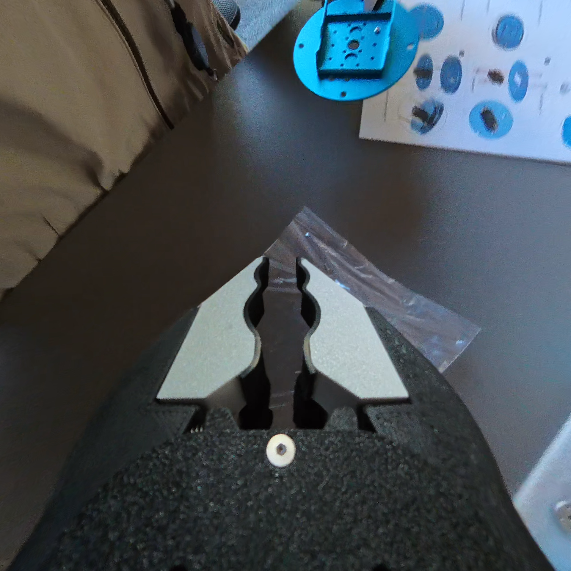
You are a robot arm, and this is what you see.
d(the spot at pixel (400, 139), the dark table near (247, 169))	150 mm
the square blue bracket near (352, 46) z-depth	159 mm
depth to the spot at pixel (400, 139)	230 mm
